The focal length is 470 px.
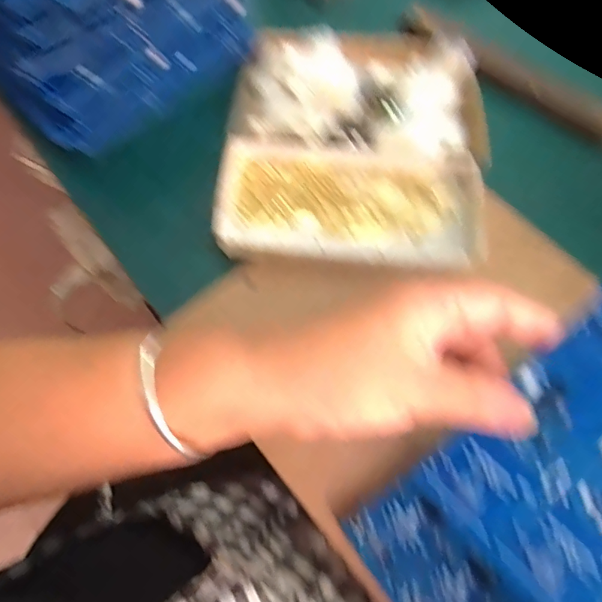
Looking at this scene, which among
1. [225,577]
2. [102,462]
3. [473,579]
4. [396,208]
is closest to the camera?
[225,577]

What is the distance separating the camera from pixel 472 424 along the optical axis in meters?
0.20

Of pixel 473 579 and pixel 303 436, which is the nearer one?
pixel 303 436

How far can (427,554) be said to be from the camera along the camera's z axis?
265 mm

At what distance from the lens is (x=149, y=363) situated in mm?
207

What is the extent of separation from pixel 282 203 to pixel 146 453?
0.687 feet

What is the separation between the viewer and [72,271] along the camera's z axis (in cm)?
43.9

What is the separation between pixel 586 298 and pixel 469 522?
0.11m

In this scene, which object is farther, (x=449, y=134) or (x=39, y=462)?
(x=449, y=134)

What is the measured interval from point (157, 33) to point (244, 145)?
0.362 feet

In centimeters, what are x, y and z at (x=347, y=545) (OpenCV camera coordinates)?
(2.8, 14.5, 27.9)

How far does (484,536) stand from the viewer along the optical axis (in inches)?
8.01

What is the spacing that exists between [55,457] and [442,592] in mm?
214

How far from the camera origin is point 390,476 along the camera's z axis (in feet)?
0.91

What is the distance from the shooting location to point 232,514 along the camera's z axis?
1.058 ft

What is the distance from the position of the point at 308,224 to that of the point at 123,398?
19.7 centimetres

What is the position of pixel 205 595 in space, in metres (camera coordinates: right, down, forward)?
(-0.036, 0.111, 0.178)

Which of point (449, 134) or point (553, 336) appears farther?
point (449, 134)

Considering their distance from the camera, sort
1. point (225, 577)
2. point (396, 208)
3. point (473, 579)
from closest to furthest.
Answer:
1. point (225, 577)
2. point (473, 579)
3. point (396, 208)

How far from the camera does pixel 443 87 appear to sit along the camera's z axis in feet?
1.27

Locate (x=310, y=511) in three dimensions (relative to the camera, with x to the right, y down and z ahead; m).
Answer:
(0.006, 0.129, 0.288)

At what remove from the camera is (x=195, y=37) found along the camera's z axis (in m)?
0.38

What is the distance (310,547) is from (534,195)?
0.33 metres
